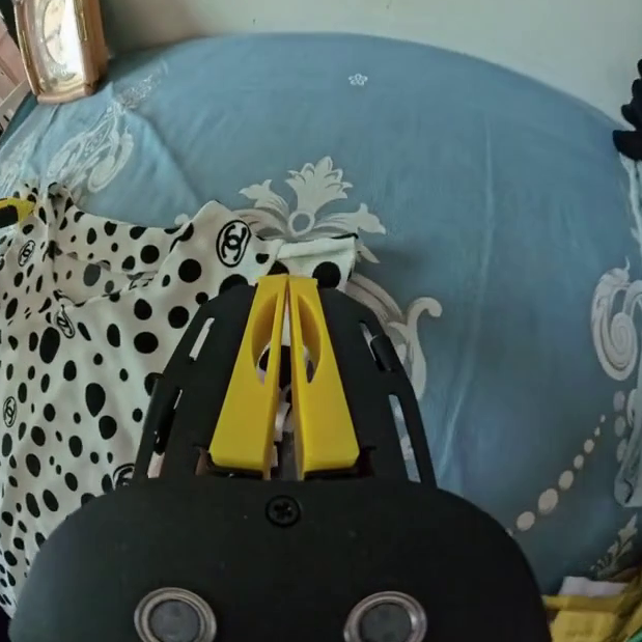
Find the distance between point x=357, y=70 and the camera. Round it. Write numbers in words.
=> Twenty-six centimetres
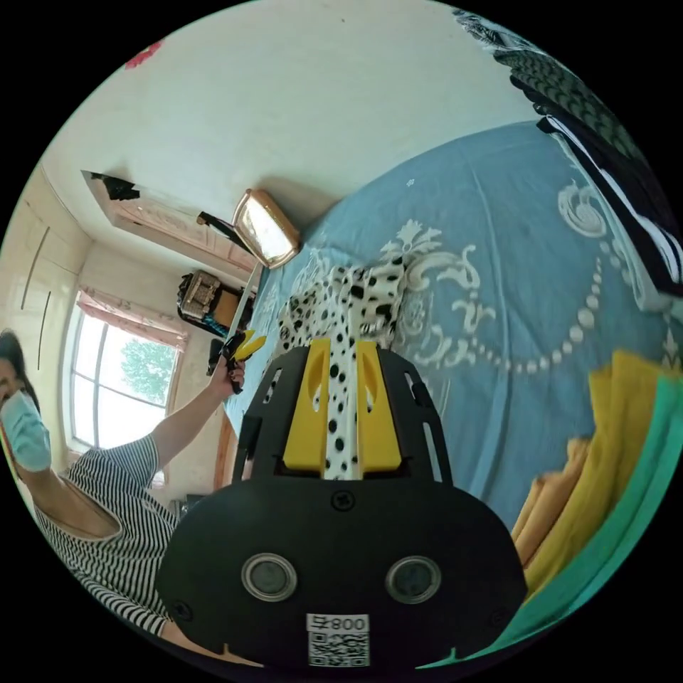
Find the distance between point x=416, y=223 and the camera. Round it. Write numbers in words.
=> Thirty-one centimetres
